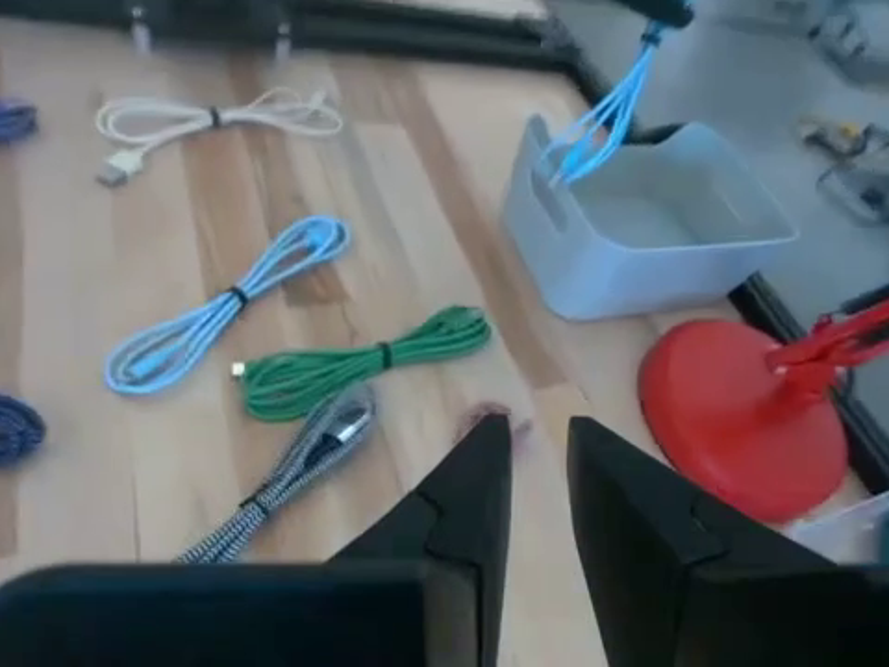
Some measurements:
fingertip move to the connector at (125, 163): Left by 24.2 centimetres, up by 2.4 centimetres, forward by 30.8 centimetres
